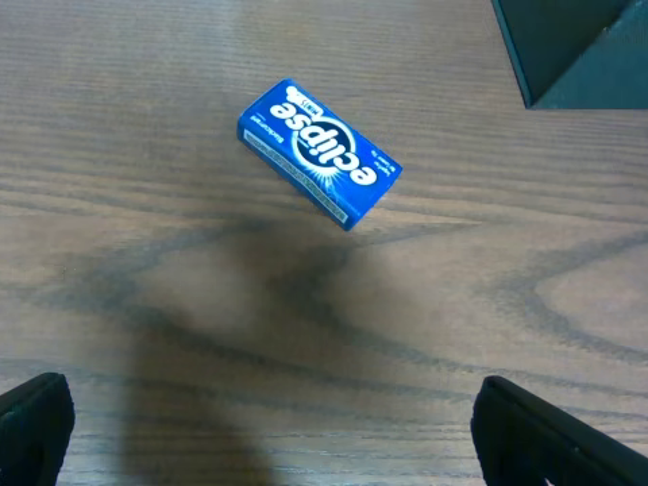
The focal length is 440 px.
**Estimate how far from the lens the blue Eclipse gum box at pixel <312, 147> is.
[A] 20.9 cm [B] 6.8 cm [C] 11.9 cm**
A

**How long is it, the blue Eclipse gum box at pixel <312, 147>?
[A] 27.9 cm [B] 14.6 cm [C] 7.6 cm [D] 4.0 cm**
C

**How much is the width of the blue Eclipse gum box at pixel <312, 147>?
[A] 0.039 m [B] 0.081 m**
A

